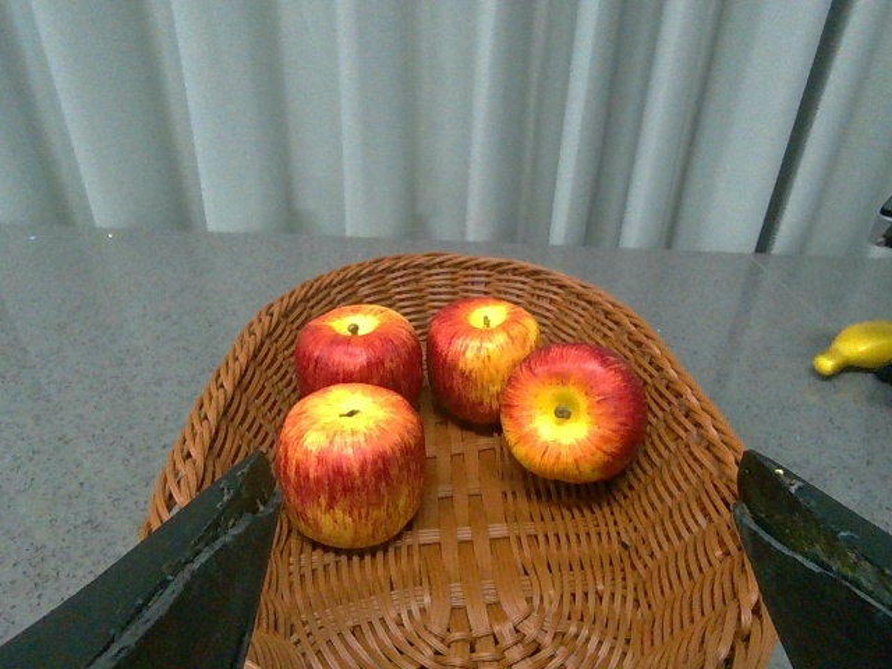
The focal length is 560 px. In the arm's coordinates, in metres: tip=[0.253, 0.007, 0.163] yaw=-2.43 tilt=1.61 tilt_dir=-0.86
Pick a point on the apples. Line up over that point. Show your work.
Apples: pixel (351, 462)
Going straight down, the gripper lands: below the image
Gap right in the image ≈ -0.044 m
Gap up in the image ≈ 0.099 m
Image right, in the arm's axes = (cos(yaw), sin(yaw)) = (cos(-2.43), sin(-2.43)) = (-0.757, -0.653)
Image up, in the arm's axes = (-sin(yaw), cos(yaw)) = (0.653, -0.757)
Move = gap right × image right + gap up × image up = -0.044 × (-0.757, -0.653) + 0.099 × (0.653, -0.757) = (0.098, -0.046) m
New position = tip + move = (0.253, 0.007) + (0.098, -0.046) = (0.351, -0.039) m
Distance to move = √(0.098² + (-0.046)²) = 0.108 m
Lined up already (within 0.02 m)? 0.108 ≥ 0.02, so no
